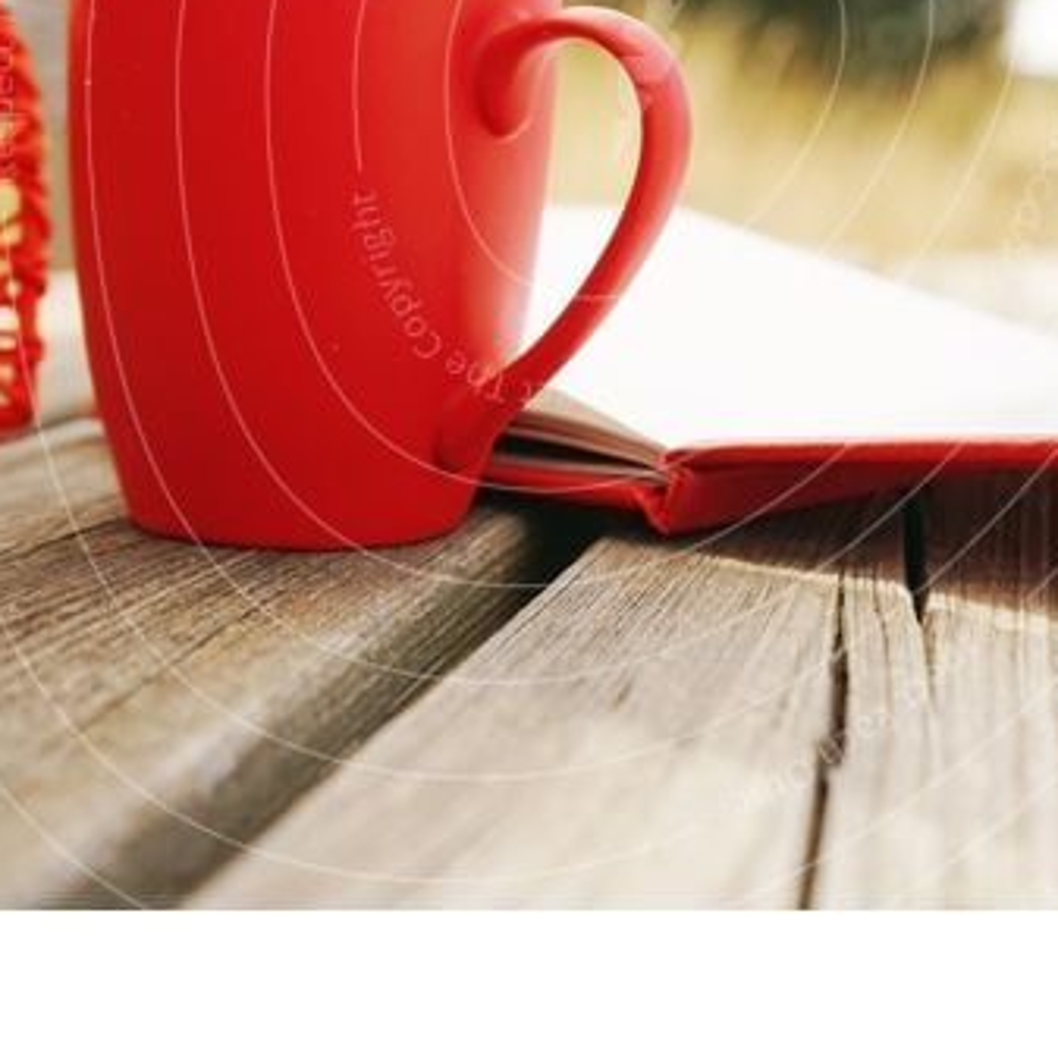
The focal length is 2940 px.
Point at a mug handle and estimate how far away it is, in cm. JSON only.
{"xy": [632, 221], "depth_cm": 46.1}
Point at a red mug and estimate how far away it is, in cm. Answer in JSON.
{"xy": [328, 199], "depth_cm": 46.3}
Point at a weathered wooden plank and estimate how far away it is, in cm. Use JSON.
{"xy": [905, 723], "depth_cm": 39.4}
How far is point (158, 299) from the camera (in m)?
0.471
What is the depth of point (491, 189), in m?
0.477
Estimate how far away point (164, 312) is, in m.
0.471
